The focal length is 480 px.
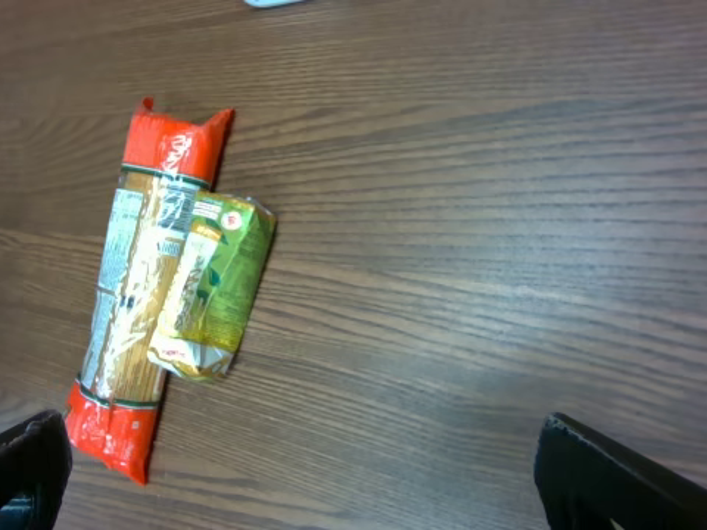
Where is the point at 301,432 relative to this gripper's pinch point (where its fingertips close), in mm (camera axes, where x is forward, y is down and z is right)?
(243, 84, -27)

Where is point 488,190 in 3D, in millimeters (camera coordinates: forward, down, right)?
(320, -48, 86)

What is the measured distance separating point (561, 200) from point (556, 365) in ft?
0.326

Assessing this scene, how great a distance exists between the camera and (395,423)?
31.8 cm

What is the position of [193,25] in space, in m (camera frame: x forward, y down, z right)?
(0.422, -0.220, -0.146)

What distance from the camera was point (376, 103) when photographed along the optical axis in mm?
354

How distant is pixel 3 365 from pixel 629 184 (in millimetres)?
554

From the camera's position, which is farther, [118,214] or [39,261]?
[39,261]

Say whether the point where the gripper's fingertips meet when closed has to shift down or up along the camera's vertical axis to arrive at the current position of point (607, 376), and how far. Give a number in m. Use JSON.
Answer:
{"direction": "down", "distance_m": 0.028}

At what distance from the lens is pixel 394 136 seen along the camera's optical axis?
345mm

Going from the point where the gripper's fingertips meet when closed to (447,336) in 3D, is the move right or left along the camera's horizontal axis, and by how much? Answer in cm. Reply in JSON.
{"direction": "right", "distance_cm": 7.0}

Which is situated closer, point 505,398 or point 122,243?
point 505,398

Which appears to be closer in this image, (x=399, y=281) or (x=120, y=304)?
(x=399, y=281)

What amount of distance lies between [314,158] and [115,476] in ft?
1.024

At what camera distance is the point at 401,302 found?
32.8 cm

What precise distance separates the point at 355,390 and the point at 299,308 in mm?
71

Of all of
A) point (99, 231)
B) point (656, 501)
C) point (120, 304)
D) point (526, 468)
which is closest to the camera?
point (656, 501)

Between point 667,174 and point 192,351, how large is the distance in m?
0.313

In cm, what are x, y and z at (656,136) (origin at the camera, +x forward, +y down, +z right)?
(29.5, -7.5, 17.4)

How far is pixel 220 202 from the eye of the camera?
1.096 ft

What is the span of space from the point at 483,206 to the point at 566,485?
248 millimetres

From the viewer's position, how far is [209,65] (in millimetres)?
409

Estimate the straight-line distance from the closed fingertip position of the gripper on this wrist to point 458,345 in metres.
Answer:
0.232

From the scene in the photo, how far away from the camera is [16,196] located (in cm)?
47.1

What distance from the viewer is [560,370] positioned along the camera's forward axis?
0.293 m

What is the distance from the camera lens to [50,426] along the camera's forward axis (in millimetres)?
83

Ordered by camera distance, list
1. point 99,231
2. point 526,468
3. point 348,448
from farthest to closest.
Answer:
1. point 99,231
2. point 348,448
3. point 526,468
